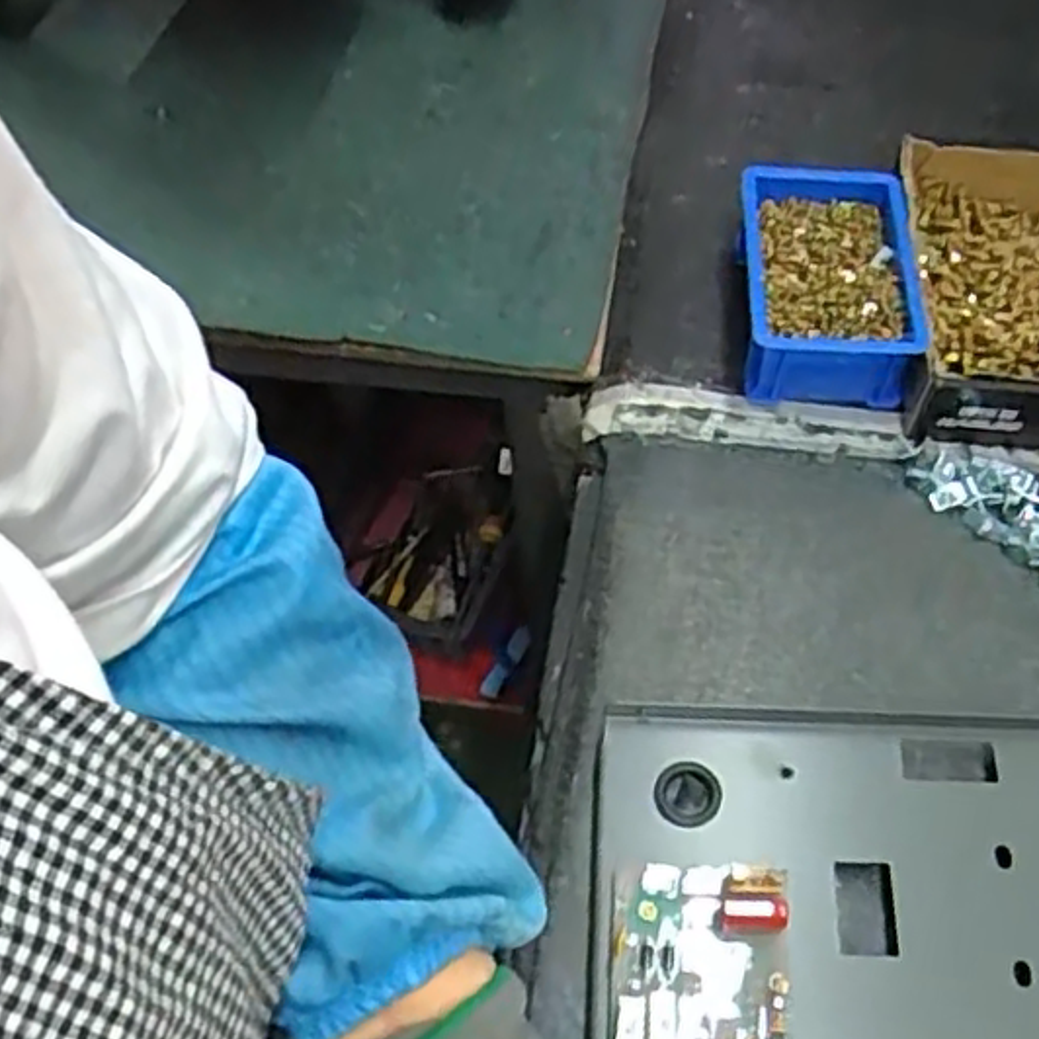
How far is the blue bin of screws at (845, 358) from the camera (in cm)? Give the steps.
Edges: (831, 168), (831, 404)
Actual size: about 13.9 cm
Apparent size = 404 - 168 = 236 px
Focal length: about 1100 px
Distance from the camera = focal length * actual size / apparent size = 1100 * 13.9 / 236 = 64.8 cm
